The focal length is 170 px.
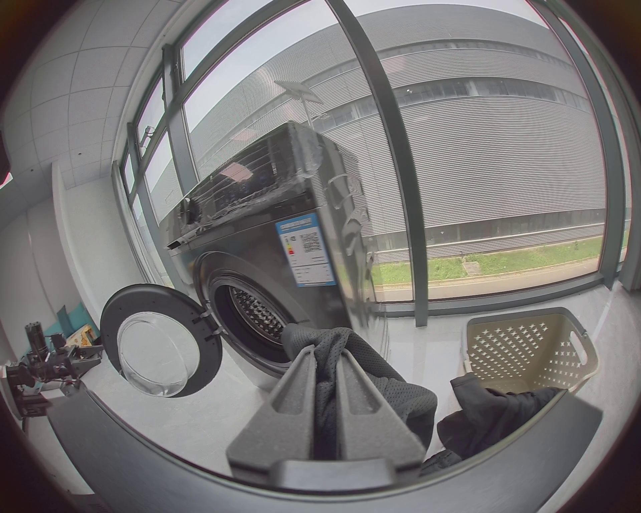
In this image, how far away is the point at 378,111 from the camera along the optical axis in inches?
22.72

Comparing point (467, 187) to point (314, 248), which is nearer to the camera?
point (314, 248)

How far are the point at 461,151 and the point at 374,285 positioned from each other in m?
0.684

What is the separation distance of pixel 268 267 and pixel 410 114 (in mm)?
801

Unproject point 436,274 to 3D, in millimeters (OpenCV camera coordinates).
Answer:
(604, 96, 809)

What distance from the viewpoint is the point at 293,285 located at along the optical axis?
28.8 cm

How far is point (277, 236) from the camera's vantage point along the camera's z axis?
0.258m

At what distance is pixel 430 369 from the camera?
0.572 metres

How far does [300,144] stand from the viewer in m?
0.197

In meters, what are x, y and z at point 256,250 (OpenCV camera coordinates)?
(-0.111, -0.008, 0.288)

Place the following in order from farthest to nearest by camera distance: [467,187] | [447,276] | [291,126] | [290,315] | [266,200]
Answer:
[447,276], [467,187], [290,315], [266,200], [291,126]

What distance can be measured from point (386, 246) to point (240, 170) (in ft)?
2.496

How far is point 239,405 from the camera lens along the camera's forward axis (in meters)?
0.616

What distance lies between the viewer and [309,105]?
0.692 m

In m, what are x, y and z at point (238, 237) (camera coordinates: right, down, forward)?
(-0.149, -0.033, 0.292)

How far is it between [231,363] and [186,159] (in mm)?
1587

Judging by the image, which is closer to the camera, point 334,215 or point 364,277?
point 334,215

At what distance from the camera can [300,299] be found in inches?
11.64

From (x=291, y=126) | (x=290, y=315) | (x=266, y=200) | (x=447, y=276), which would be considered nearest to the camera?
(x=291, y=126)

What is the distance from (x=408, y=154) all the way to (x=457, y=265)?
1.975ft

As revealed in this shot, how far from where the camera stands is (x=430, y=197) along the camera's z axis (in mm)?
682

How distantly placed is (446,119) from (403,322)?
100.7 cm
